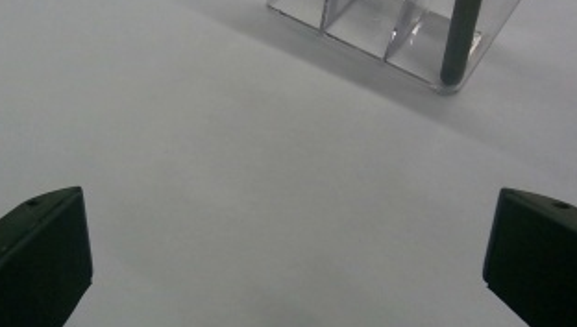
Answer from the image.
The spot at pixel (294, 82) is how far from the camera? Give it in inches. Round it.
9
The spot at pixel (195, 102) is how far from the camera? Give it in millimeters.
213
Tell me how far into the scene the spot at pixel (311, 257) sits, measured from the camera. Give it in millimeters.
173
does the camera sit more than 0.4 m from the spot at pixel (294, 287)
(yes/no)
no
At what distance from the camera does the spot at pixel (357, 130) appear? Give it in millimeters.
212
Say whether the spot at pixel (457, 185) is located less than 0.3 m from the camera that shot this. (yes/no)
yes
